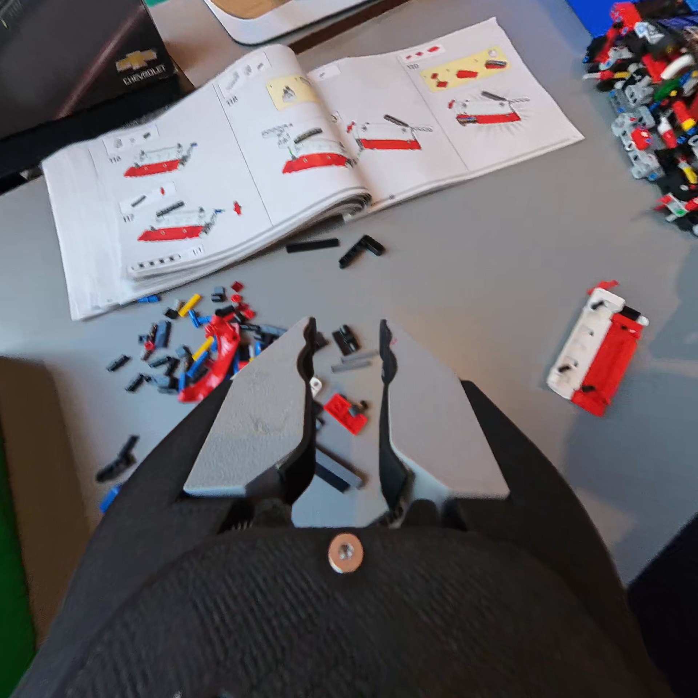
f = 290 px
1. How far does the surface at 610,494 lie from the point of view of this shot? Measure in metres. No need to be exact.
0.22 metres
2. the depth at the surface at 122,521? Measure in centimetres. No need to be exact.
6 centimetres
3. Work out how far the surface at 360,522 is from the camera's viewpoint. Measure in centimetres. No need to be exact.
21 centimetres
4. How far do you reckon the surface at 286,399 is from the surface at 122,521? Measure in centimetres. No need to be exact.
4 centimetres
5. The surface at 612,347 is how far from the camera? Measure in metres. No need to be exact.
0.24 metres
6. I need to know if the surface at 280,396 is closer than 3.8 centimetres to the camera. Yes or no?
no
